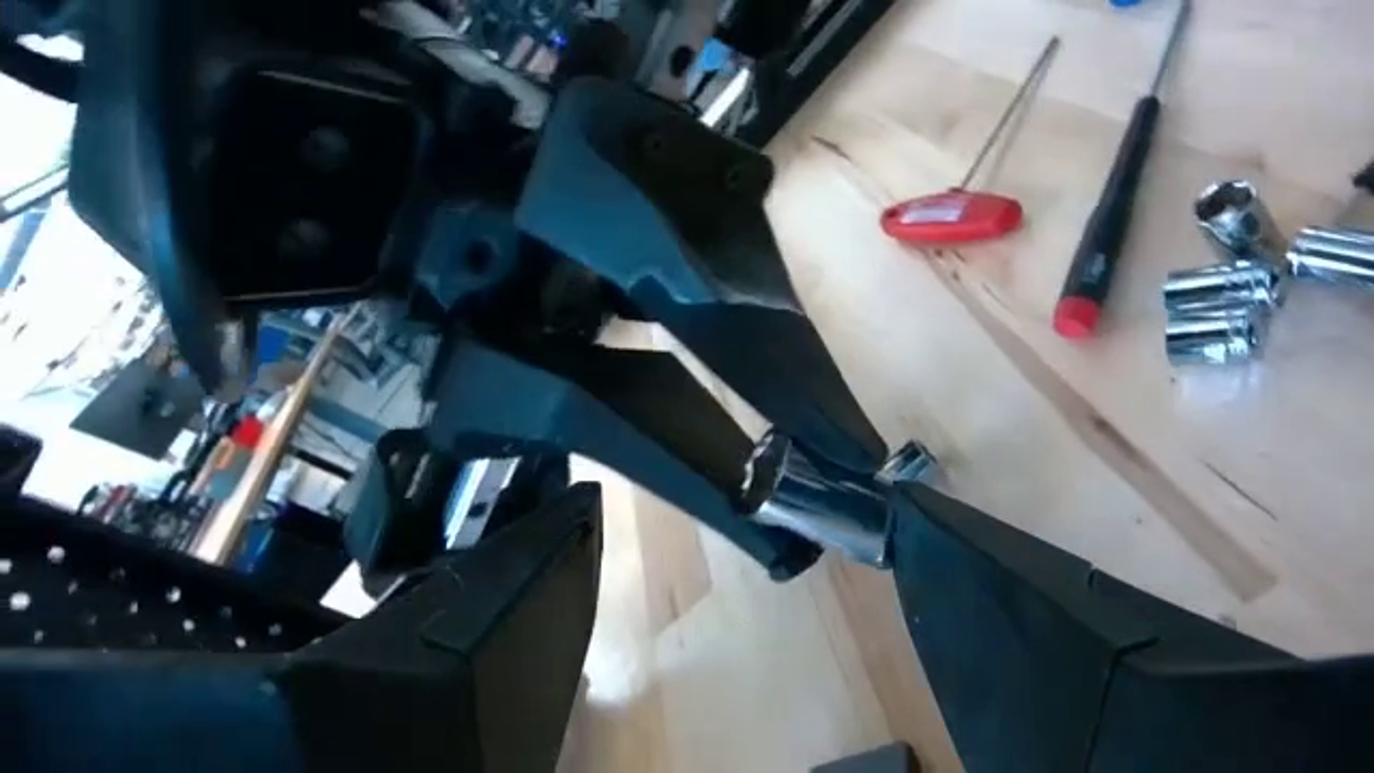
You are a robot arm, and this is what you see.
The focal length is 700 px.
How long is it, the shiny chrome cylindrical socket at (1237, 226)?
a: 3cm b: 1cm
a
closer one? the red-handled screwdriver at (960, 215) / the shiny chrome cylindrical socket at (1237, 226)
a: the shiny chrome cylindrical socket b: the red-handled screwdriver
a
